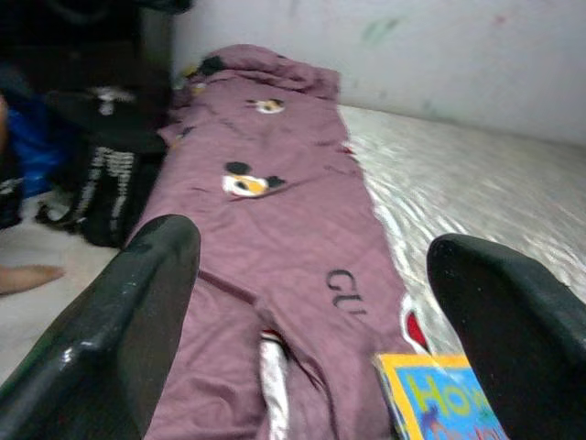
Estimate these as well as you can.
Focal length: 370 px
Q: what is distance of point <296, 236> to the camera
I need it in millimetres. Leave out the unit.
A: 628
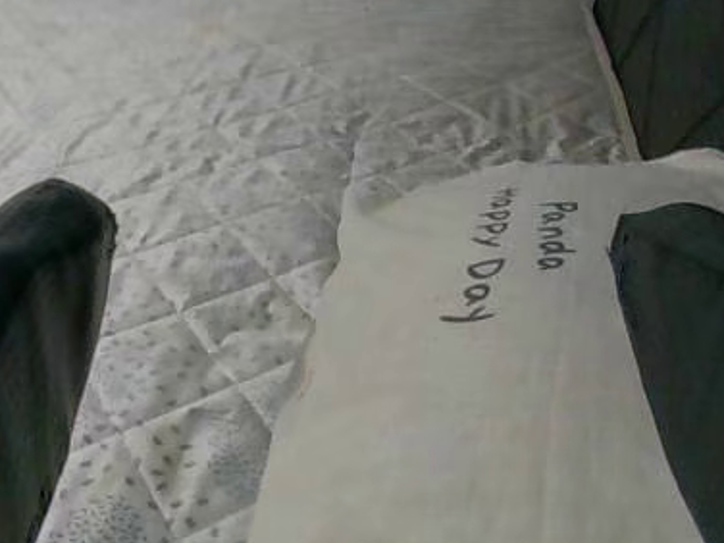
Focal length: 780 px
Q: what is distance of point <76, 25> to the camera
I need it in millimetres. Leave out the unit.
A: 1170
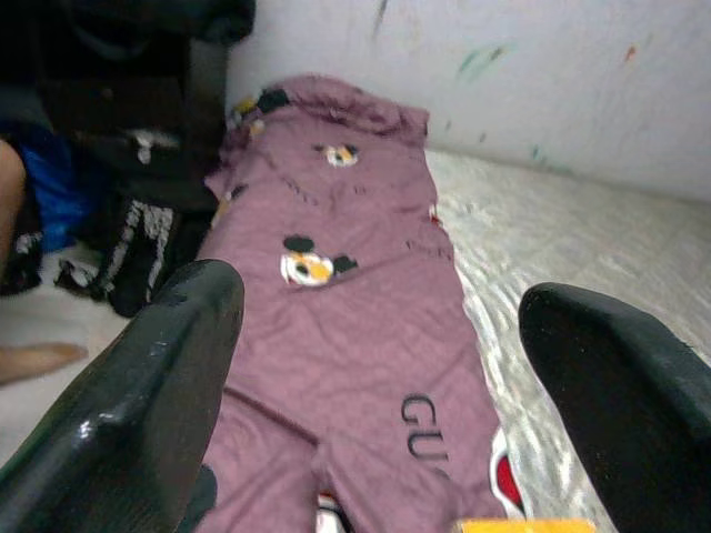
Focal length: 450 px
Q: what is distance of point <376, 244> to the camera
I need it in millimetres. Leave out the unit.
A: 838
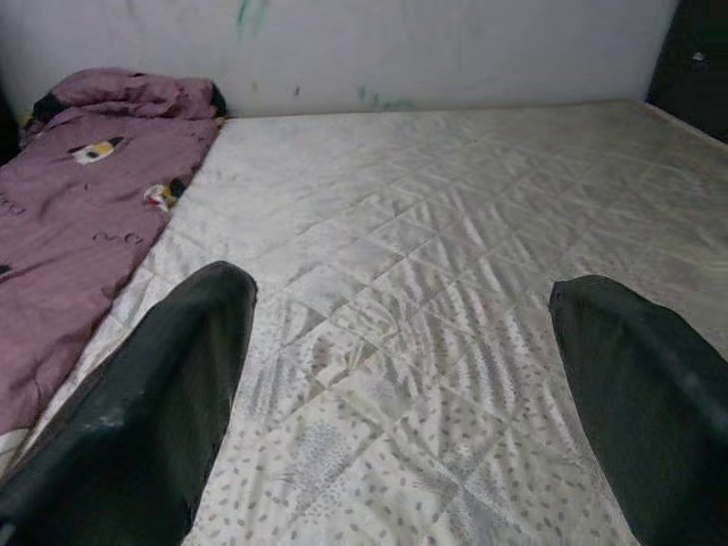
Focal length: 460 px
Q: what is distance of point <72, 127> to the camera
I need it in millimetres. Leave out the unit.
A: 1182
